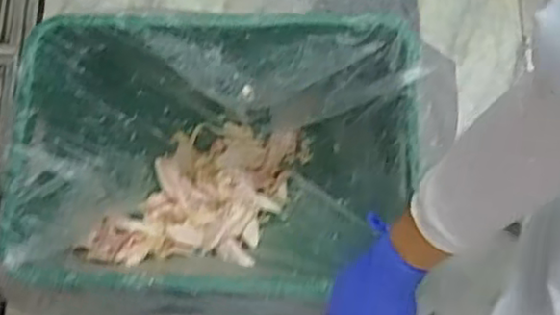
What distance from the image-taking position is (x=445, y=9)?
1400mm

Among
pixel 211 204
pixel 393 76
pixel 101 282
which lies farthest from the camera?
pixel 211 204

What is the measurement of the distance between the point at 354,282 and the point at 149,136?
0.506 metres

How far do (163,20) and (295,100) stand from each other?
0.227m

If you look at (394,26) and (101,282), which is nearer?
(101,282)

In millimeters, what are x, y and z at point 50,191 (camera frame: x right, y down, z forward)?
(-291, 43, 828)

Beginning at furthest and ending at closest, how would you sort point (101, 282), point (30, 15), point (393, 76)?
point (30, 15), point (393, 76), point (101, 282)

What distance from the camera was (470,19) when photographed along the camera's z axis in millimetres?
1386

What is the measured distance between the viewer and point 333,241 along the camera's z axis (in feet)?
2.934

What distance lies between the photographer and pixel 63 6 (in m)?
1.368

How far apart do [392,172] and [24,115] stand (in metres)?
0.470

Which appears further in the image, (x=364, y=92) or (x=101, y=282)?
(x=364, y=92)

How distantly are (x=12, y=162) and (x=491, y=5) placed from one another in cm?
98.9

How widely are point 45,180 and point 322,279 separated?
36.6 cm

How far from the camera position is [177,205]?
1.005 meters

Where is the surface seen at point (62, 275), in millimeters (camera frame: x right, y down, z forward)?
(-256, 140, 770)

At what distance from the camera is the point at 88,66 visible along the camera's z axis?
91.2 cm

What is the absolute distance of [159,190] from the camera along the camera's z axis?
3.325 ft

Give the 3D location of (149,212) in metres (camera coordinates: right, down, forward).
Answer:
(-0.197, 0.083, 1.002)

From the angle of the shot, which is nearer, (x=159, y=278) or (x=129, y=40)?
(x=159, y=278)

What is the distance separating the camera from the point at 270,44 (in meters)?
0.875

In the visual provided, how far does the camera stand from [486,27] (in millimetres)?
1375

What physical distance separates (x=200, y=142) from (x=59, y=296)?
34.5 cm
